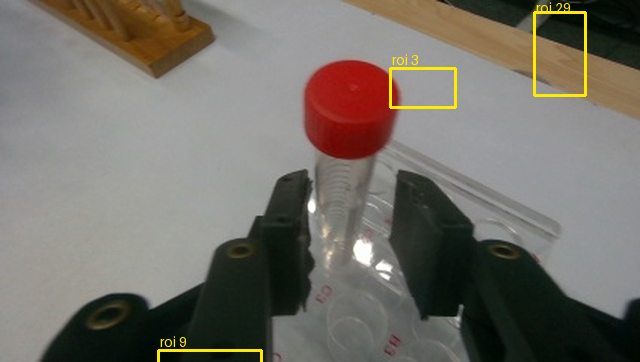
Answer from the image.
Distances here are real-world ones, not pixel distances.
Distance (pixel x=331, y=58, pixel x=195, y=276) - 20.4 centimetres.
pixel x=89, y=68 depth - 28.3 centimetres.
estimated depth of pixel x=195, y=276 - 17.7 centimetres.
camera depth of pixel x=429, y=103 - 24.7 centimetres.
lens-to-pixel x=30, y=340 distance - 16.1 centimetres.
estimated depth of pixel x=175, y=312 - 6.5 centimetres.
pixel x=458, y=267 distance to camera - 7.2 centimetres.
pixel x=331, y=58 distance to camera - 28.1 centimetres.
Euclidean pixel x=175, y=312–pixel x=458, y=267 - 6.0 centimetres.
